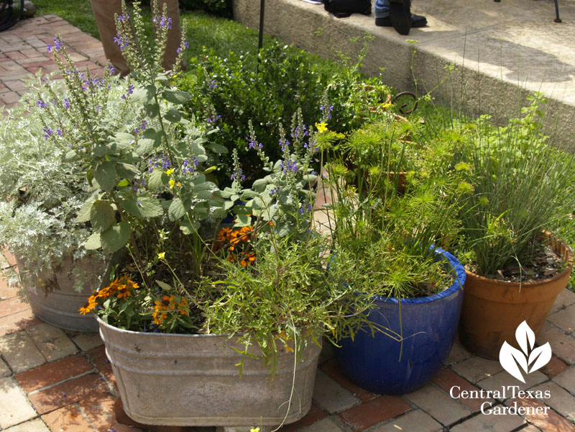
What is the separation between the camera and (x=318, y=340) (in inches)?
97.0

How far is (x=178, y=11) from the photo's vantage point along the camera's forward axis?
5426 mm

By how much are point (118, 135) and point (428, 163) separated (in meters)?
1.35

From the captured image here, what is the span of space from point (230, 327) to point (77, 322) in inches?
47.2

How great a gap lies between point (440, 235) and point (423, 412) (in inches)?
33.2

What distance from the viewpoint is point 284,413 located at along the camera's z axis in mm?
2459

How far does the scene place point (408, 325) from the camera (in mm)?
2490

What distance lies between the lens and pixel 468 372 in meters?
2.89

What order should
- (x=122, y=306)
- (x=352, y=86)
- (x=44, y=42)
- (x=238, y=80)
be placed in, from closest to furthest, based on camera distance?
(x=122, y=306) → (x=238, y=80) → (x=352, y=86) → (x=44, y=42)

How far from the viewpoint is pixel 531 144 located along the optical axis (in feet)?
10.0

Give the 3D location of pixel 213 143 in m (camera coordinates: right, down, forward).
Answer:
(-0.35, -0.34, 2.89)

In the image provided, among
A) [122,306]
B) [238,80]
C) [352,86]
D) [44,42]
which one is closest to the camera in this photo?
[122,306]

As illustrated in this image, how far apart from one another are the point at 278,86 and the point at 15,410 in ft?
6.89

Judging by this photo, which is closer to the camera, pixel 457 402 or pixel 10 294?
pixel 457 402

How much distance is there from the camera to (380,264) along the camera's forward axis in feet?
8.04

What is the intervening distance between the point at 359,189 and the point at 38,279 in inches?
61.7

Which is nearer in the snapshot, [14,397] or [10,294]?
[14,397]

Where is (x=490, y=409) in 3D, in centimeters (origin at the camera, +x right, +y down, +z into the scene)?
(89, 84, 268)

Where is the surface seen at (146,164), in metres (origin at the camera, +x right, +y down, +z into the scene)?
(-0.65, -0.24, 2.84)

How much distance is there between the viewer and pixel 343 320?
2.38 metres

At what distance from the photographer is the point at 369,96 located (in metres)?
4.20

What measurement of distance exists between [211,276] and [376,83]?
7.63ft

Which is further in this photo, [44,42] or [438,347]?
[44,42]
